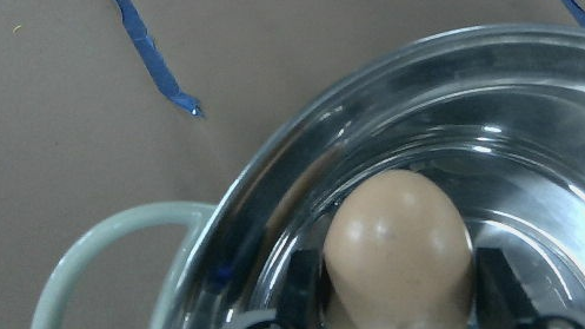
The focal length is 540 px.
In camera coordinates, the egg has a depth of 5.5 inches.
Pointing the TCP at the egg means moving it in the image up.
